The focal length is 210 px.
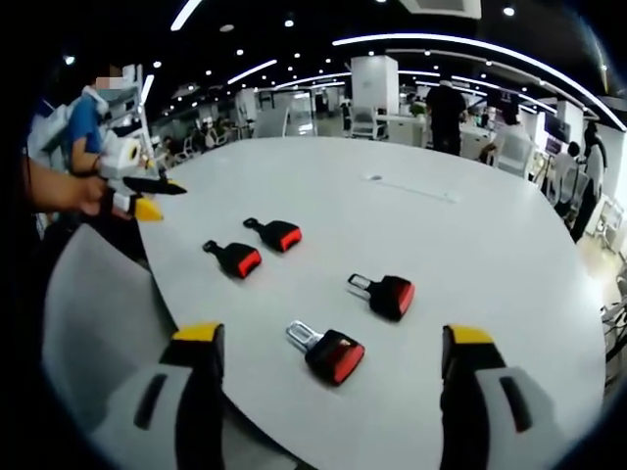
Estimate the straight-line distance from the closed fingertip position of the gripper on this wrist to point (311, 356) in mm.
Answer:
85

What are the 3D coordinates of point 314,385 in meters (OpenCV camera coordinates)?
(-0.007, 0.155, 0.174)

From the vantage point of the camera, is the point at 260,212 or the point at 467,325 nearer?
the point at 467,325

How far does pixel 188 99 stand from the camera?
397.7cm

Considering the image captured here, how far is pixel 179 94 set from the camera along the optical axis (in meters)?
3.742

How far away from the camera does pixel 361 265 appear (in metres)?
0.311

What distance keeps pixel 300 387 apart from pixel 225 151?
1.532m

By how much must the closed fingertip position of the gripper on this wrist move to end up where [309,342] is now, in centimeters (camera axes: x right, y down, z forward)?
(-1.9, 6.0, 9.0)

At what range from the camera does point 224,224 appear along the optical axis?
447 mm

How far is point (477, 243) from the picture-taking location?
0.321m

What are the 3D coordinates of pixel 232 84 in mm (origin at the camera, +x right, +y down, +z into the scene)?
(-2725, -4642, 4623)

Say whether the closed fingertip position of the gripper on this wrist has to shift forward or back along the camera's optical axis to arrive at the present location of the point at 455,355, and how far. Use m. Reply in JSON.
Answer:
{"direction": "back", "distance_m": 0.058}

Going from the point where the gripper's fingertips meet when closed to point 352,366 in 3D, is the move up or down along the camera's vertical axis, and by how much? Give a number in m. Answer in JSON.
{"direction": "down", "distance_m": 0.068}

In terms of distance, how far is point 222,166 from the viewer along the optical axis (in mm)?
915

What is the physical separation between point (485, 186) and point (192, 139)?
15.589ft

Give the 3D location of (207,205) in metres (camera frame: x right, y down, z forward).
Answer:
(-0.348, -0.095, 0.556)

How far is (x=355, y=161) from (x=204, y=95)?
20.621 feet

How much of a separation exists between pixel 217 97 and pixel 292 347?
6783 millimetres

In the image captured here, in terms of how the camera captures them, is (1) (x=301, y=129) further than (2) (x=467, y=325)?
Yes

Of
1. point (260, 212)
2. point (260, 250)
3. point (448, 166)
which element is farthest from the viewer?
point (448, 166)

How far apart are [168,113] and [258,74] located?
2981 millimetres

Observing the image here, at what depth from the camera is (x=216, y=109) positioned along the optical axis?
4.602 metres

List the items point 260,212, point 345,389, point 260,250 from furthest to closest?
point 260,212 > point 260,250 > point 345,389

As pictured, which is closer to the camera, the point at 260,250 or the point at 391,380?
the point at 391,380

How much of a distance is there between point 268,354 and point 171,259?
0.311m

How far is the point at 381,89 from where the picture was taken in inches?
148.53

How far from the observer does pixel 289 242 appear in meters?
0.347
